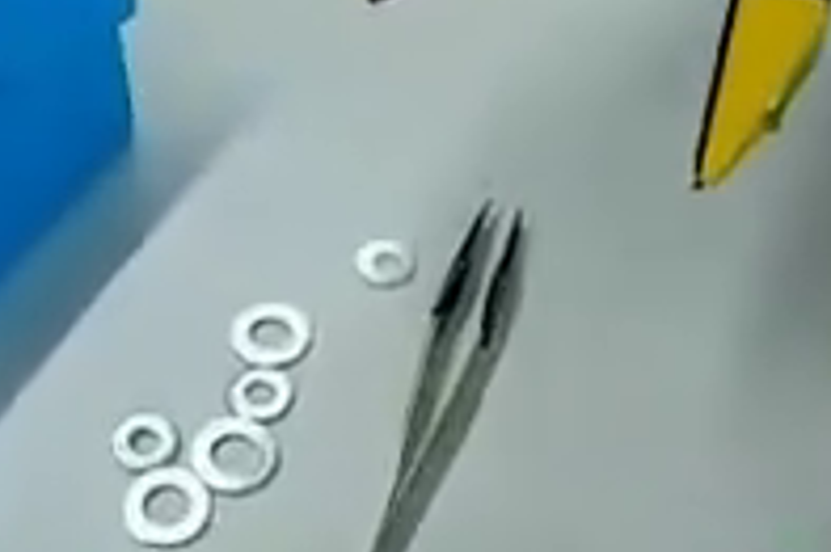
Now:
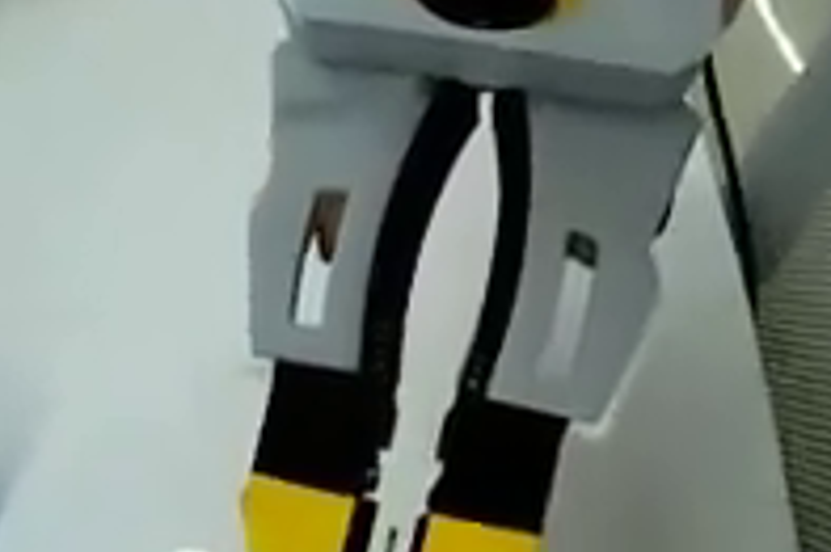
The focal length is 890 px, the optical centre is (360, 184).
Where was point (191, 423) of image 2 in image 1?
[405, 134]
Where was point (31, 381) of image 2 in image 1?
[244, 77]
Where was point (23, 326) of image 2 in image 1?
[241, 33]
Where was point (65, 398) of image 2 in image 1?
[277, 95]
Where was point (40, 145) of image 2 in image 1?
out of view
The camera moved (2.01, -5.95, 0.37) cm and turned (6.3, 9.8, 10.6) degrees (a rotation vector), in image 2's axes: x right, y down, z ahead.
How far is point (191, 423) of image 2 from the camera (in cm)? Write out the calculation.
In image 1: (405, 134)
Lens distortion: too large to triangulate
Estimated depth ≈ 27.1 cm
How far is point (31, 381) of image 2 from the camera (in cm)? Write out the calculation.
In image 1: (244, 77)
Lens distortion: too large to triangulate
Estimated depth ≈ 28.6 cm
